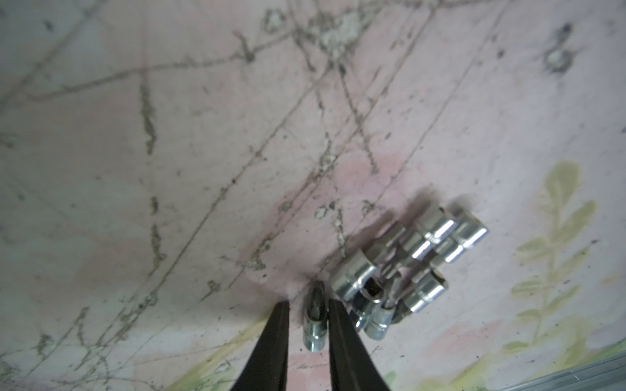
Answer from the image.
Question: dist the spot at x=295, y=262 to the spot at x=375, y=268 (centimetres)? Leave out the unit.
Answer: 2.9

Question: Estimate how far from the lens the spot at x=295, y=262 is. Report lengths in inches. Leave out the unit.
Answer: 3.3

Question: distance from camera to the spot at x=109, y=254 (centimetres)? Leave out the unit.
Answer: 6.9

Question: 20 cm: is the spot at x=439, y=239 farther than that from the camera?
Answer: Nope.

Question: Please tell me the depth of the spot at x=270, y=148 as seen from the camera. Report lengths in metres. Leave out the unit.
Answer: 0.061

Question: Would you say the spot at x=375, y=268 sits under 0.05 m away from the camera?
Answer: Nope.

